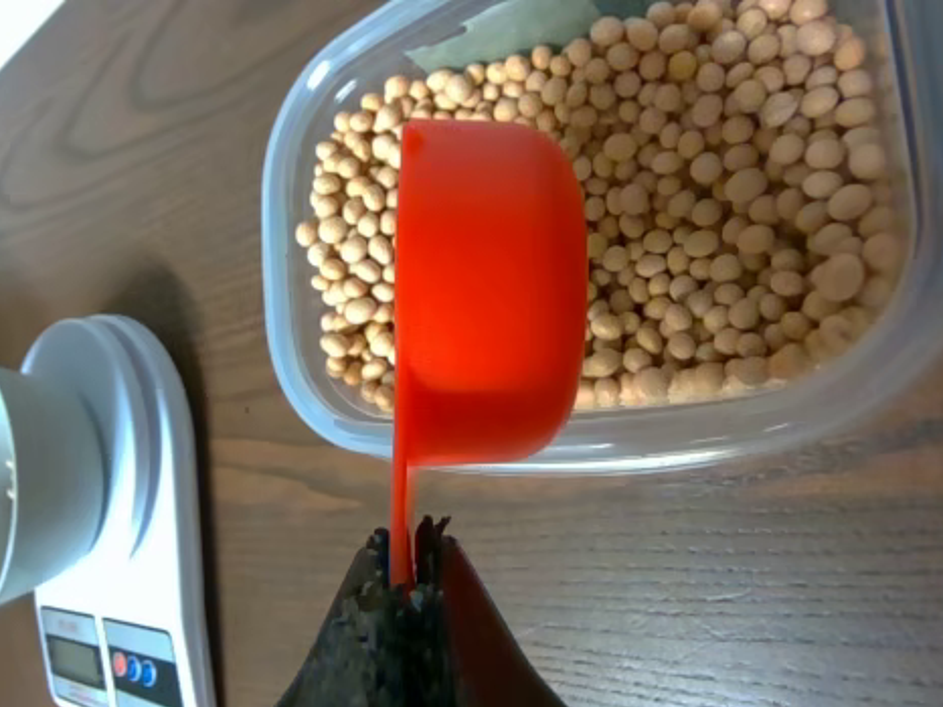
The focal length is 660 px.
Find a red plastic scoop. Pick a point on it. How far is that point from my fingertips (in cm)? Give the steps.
Where the fingertips would meet: pixel (391, 602), depth ≈ 9.5 cm
Red plastic scoop: pixel (490, 276), depth ≈ 9.4 cm
Forward = object depth - fingertip depth = 9.4 - 9.5 = -0.1 cm
Right of the fingertips ≈ 1.4 cm
Down from the fingertips ≈ -4.7 cm
Straight-line distance = √(forward² + right² + down²) = √((-0.1)² + 1.4² + (-4.7)²) = 4.9 cm
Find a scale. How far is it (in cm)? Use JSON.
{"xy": [122, 606], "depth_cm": 33.2}
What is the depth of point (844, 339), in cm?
12.2
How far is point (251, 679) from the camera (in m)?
0.30
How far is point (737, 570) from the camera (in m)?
0.18
